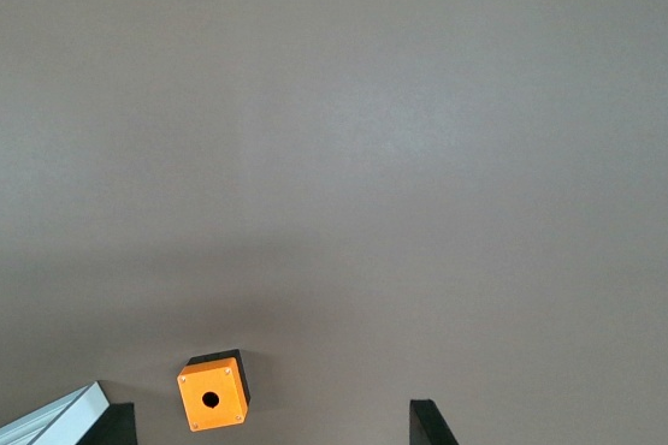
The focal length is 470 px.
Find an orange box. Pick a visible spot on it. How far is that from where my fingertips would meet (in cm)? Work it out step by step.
Where the fingertips would meet: at (273, 408), depth ≈ 16.4 cm
Orange box: at (211, 381), depth ≈ 59.8 cm
Forward = object depth − fingertip depth = 59.8 − 16.4 = 43.4 cm
Right of the fingertips ≈ -10.8 cm
Down from the fingertips ≈ 12.4 cm
Distance = √(forward² + right² + down²) = √(43.4² + (-10.8)² + 12.4²) = 46.4 cm
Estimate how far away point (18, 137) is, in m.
0.620
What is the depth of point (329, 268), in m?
0.628
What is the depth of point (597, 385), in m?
0.635
